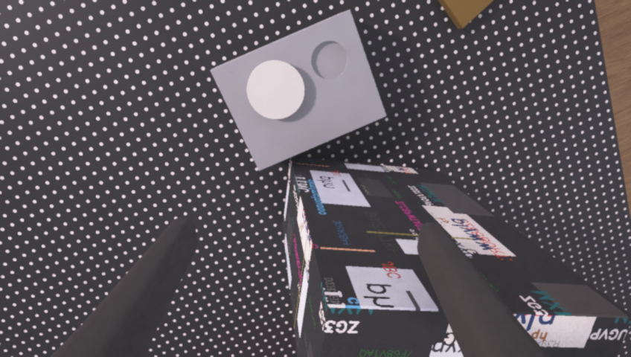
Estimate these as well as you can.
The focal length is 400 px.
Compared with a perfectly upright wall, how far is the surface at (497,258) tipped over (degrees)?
0°
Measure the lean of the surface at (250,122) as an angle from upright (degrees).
90°
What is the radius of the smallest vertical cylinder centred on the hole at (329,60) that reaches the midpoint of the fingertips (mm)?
63 mm
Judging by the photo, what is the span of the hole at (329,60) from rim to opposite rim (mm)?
31 mm
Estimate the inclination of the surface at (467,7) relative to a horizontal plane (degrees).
0°
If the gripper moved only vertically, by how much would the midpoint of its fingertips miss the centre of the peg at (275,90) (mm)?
25 mm
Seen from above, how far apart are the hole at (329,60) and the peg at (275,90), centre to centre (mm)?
51 mm
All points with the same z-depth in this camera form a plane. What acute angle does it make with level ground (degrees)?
20°
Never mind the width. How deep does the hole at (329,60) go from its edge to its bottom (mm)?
4 mm
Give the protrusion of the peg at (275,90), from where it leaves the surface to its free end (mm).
8 mm
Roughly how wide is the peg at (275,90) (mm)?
47 mm
